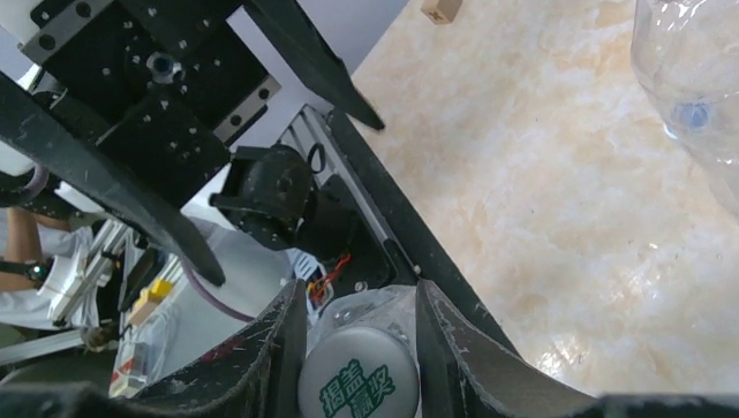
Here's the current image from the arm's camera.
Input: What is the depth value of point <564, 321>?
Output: 338 mm
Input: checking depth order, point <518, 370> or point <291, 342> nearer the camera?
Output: point <518, 370>
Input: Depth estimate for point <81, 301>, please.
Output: 1342 mm
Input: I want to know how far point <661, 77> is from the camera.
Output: 184 mm
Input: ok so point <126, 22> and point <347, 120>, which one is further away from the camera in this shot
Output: point <347, 120>
